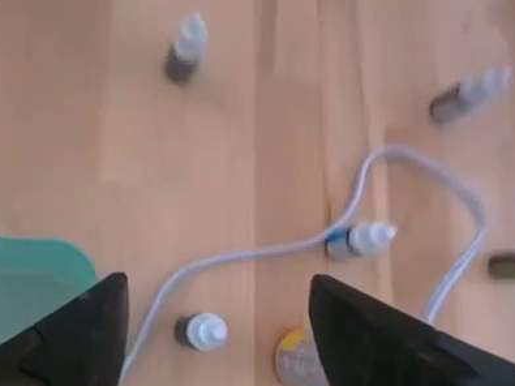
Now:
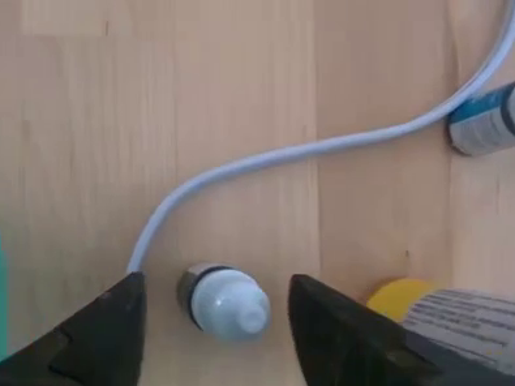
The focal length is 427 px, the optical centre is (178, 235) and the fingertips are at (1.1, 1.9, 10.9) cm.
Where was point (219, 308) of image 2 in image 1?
[201, 331]
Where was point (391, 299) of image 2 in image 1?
[290, 341]
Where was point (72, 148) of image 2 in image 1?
[121, 245]
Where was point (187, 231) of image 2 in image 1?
[181, 295]
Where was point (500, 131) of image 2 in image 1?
[346, 251]
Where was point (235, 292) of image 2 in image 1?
[211, 323]
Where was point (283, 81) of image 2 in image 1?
[237, 216]
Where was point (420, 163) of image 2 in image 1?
[311, 264]
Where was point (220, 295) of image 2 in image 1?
[203, 324]
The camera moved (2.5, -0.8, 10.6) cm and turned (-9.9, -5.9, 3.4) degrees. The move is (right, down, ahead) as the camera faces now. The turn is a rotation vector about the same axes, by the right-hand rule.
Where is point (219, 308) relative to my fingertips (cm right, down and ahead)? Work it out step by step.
In image 1: (201, 331)
Lens distortion: small
Without the rotation = (201, 331) rotated by (9.9, 5.9, -3.4) degrees = (248, 253)
Parallax in y = 253 - 308 = -55 px
Pixels from centre = 253 - 235 = 18 px
Depth = (focal length × move down - pixels from centre × move ahead) / parallax = (427 × (-0.8) - 18 × 10.6) / (-55) = (-341.6 - 190.8) / (-55) = -532.4 / (-55) = 9.7 cm
Right of the camera = (x - centre x) × depth / focal length = (219 - 178) × 9.7 / 427 = 0.9 cm
Down from the camera = (y - centre y) × depth / focal length = (308 - 235) × 9.7 / 427 = 1.7 cm
Offset = (right, down, depth) - fingertips = (0.9, 1.7, 9.7) - (1.1, 1.9, 10.9) = (-0.2, -0.2, -1.2) cm
Between the fingers? yes
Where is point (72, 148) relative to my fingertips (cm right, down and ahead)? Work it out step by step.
In image 1: (121, 245)
Lens distortion: small
Without the rotation = (121, 245) rotated by (9.9, 5.9, -3.4) degrees = (164, 173)
Parallax in x = 164 - 72 = 92 px
Pixels from centre = 164 - 178 = -14 px
Depth = (focal length × move right - pixels from centre × move ahead) / parallax = (427 × 2.5 - (-14) × 10.6) / 92 = (1067.5 - (-148.4)) / 92 = 1215.9 / 92 = 13.2 cm
Right of the camera = (x - centre x) × depth / focal length = (72 - 178) × 13.2 / 427 = -3.3 cm
Down from the camera = (y - centre y) × depth / focal length = (148 - 235) × 13.2 / 427 = -2.7 cm
Offset = (right, down, depth) - fingertips = (-3.3, -2.7, 13.2) - (1.1, 1.9, 10.9) = (-4.4, -4.6, 2.3) cm
Between the fingers? no
